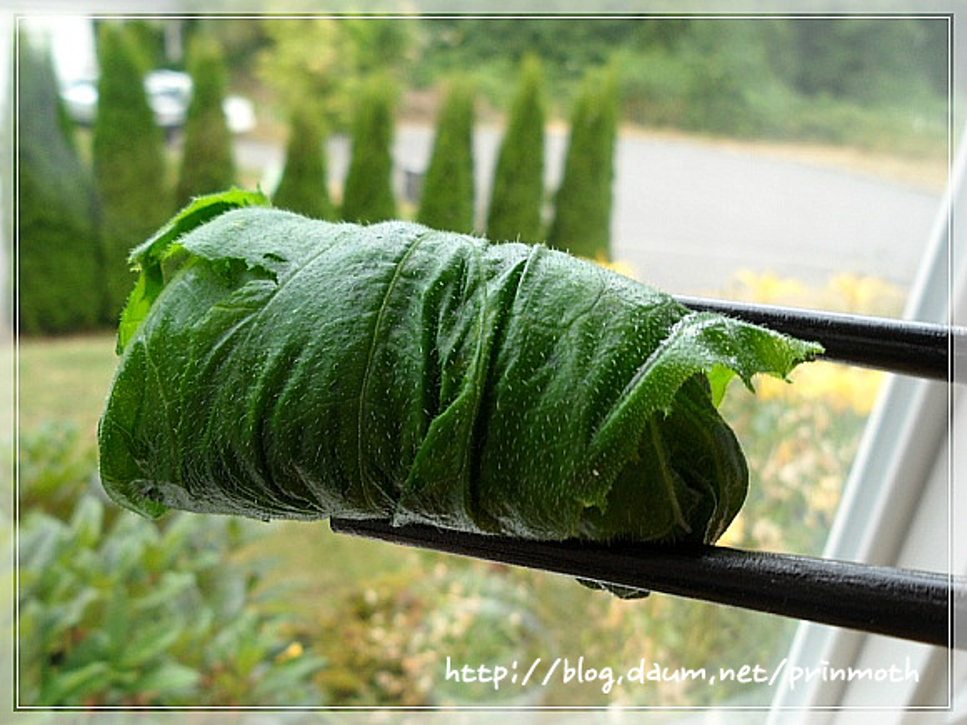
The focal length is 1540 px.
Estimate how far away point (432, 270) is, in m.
0.154
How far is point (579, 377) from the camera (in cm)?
15.0
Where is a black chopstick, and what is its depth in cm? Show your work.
Pixel: (856, 337)
Endpoints: (676, 297), (966, 347)
Size in the image = sqrt((966 - 676)**2 + (347 - 297)**2) = 294 px
Actual size ~ 3.1 cm
Distance from the camera = focal length * actual size / size in the image = 1540 * 3.1 / 294 = 16.2 cm
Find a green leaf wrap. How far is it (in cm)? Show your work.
Pixel: (420, 382)
Endpoints: (120, 352), (816, 352)
Size in the image = 816 - 120 = 696 px
Actual size ~ 6.9 cm
Distance from the camera = focal length * actual size / size in the image = 1540 * 6.9 / 696 = 15.3 cm
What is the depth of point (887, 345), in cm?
16.0
